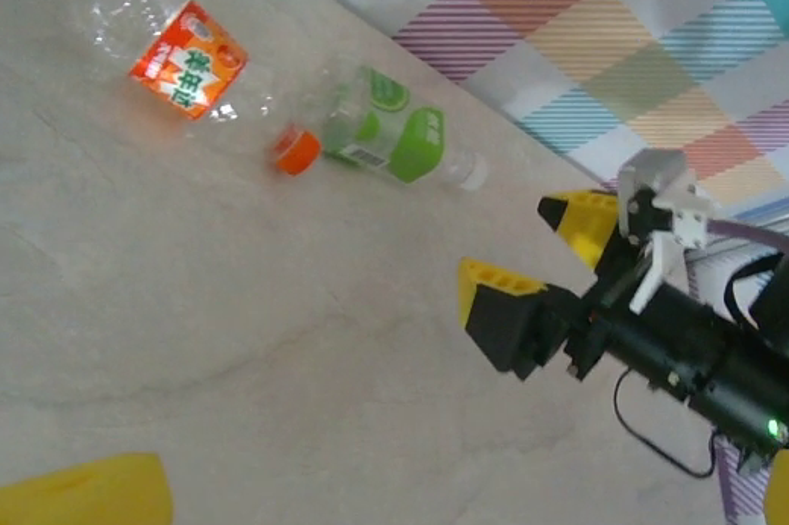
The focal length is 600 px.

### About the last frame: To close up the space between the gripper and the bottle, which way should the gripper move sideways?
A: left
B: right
A

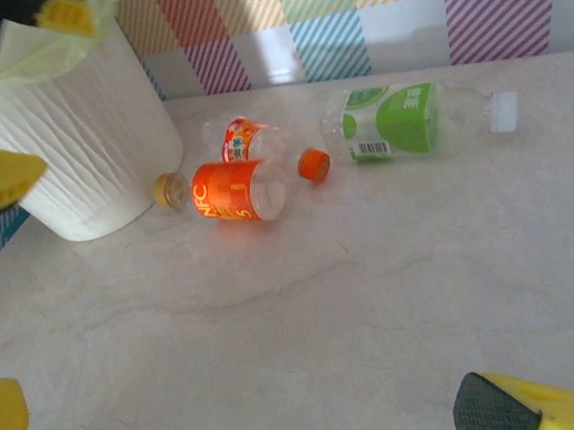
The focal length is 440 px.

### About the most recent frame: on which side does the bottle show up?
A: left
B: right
B

